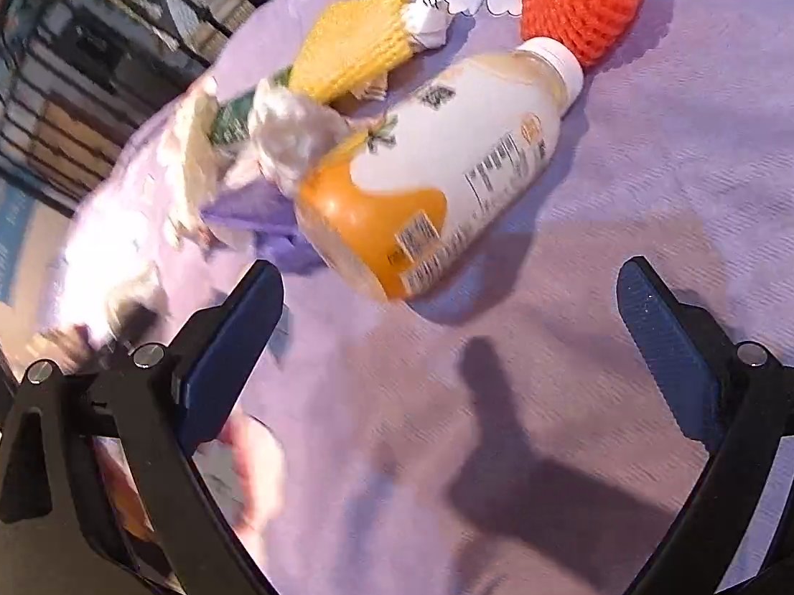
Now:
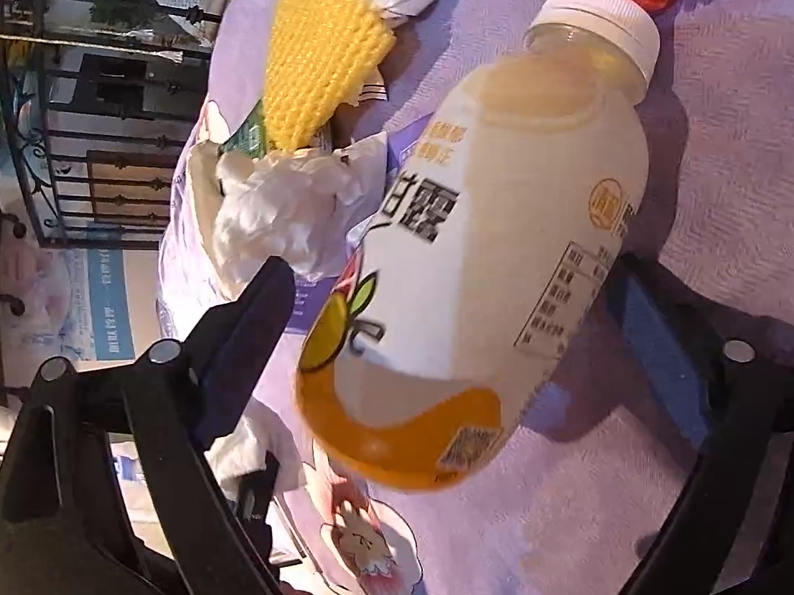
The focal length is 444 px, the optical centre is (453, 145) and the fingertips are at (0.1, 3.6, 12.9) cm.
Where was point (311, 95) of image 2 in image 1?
[336, 72]
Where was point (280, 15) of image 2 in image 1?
[326, 16]
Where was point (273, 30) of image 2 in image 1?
[317, 24]
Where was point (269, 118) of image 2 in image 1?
[295, 79]
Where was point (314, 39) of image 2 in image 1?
[352, 36]
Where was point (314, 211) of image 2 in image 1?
[321, 134]
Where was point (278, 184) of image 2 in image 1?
[308, 101]
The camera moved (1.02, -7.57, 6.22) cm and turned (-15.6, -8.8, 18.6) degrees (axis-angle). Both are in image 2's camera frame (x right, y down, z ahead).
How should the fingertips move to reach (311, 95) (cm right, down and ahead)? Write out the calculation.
Match in image 1: (336, 72)
Lens distortion: small
Corrected for the turn = (336, 72) rotated by (15.6, 8.8, -18.6) degrees = (362, -21)
Disparity in y = -21 - 95 = -116 px
Pixels from centre = -21 - 145 = -166 px
Depth = (focal length * move down - pixels from centre * move ahead) / disparity = (444 * (-7.57) - (-166) * 6.22) / (-116) = (-3361.08 - (-1032.52)) / (-116) = -2328.56 / (-116) = 20.1 cm
Right of the camera ~ -6.7 cm
Down from the camera ~ -2.4 cm
Offset = (right, down, depth) - fingertips = (-6.7, -2.4, 20.1) - (0.1, 3.6, 12.9) = (-6.8, -6.0, 7.2) cm
Is that point where the fingertips would close? no
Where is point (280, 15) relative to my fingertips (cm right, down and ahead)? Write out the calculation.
Match in image 1: (326, 16)
Lens distortion: large, but it mostly cancels out here
Corrected for the turn = (326, 16) rotated by (15.6, 8.8, -18.6) degrees = (330, -77)
Disparity in y = -77 - 15 = -92 px
Pixels from centre = -77 - 145 = -222 px
Depth = (focal length * move down - pixels from centre * move ahead) / disparity = (444 * (-7.57) - (-222) * 6.22) / (-92) = (-3361.08 - (-1380.84)) / (-92) = -1980.24 / (-92) = 21.5 cm
Right of the camera ~ -9.1 cm
Down from the camera ~ -6.9 cm
Offset = (right, down, depth) - fingertips = (-9.1, -6.9, 21.5) - (0.1, 3.6, 12.9) = (-9.2, -10.5, 8.6) cm
Is that point where the fingertips would close? no
